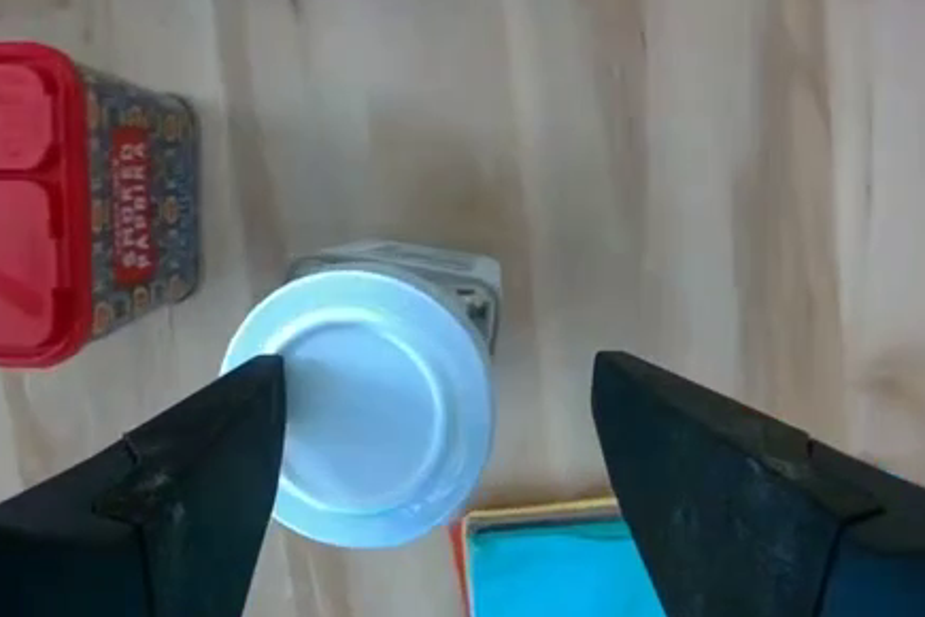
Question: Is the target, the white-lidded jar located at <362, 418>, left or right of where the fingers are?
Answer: Left.

